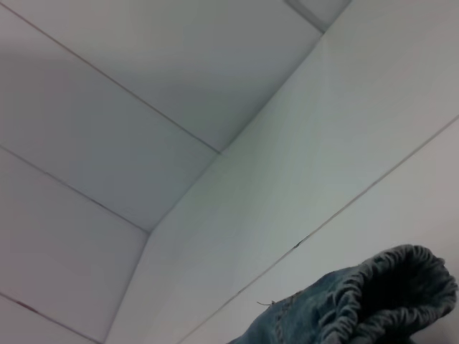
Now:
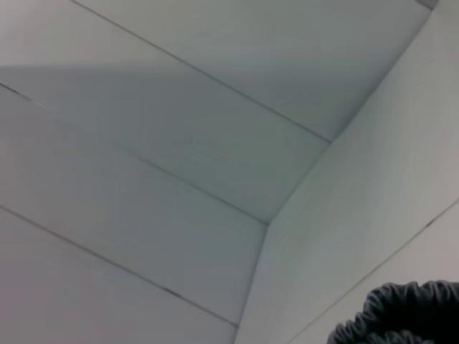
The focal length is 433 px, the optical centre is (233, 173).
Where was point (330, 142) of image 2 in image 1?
[218, 153]
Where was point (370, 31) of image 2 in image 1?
[263, 47]
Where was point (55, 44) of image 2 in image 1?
out of view
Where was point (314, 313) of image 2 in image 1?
[179, 334]
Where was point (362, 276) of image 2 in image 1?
[230, 297]
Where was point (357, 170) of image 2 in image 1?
[239, 185]
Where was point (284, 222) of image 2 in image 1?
[165, 233]
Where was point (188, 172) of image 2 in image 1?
[64, 171]
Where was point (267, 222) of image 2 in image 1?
[148, 231]
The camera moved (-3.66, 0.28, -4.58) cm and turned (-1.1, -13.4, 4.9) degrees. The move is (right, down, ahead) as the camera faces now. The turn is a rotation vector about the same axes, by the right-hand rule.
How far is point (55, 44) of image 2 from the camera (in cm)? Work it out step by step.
Match in image 1: out of view, so can't triangulate
Depth ≈ 111.5 cm
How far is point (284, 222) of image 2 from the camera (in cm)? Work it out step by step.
Match in image 1: (165, 233)
Lens distortion: small
Without the rotation = (165, 233) rotated by (1.1, 13.4, -4.9) degrees = (272, 225)
Parallax in x = 272 − 284 = -12 px
Pixels from centre = 272 − 233 = 39 px
Depth = (focal length × move right − pixels from centre × move ahead) ÷ parallax = (433 × (-3.66) − 39 × (-4.58)) ÷ (-12) = (-1584.78 − (-178.62)) ÷ (-12) = -1406.16 ÷ (-12) = 117.2 cm
